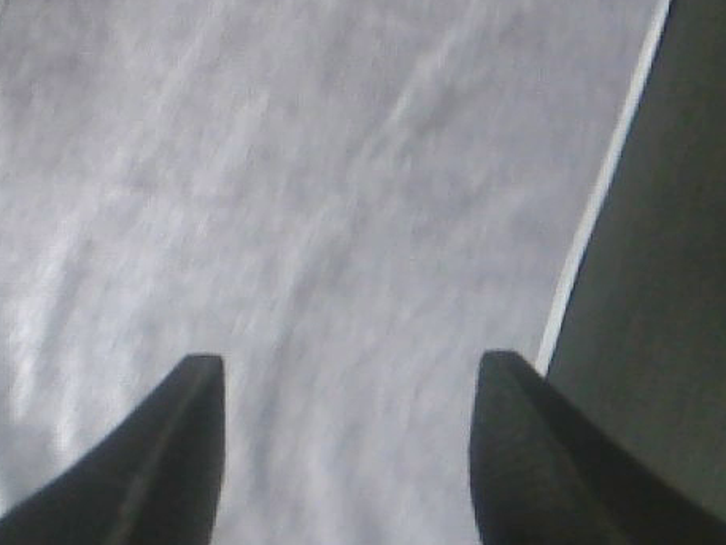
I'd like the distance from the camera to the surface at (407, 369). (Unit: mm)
355 millimeters
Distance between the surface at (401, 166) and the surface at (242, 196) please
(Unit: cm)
7.7 centimeters
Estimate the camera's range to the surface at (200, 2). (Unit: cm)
37.1 centimeters
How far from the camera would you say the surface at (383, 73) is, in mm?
353 millimeters
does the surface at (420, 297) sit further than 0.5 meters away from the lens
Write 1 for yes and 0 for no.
0
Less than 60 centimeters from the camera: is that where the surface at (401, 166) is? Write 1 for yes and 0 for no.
1
